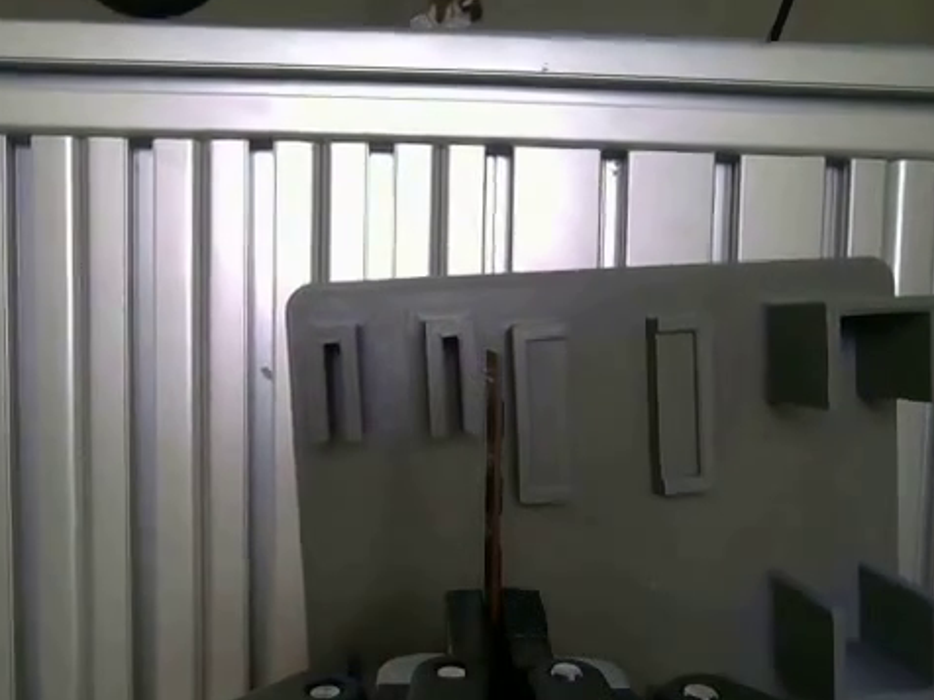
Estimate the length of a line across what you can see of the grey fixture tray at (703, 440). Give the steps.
Actual size ≈ 20.4 cm
Opposite edges: (301, 497), (895, 471)
Size in pixels = √((895 - 301)² + (497 - 471)²) = 595 px
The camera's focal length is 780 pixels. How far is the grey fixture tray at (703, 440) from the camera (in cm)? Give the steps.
Depth = focal length · actual size / size in pixels = 780 · 20.4 / 595 = 26.7 cm
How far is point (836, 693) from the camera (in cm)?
23.3
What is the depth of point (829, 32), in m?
1.067
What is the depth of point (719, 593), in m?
0.265
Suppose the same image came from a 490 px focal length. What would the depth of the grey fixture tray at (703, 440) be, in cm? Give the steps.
Depth = focal length · actual size / size in pixels = 490 · 20.4 / 595 = 16.8 cm
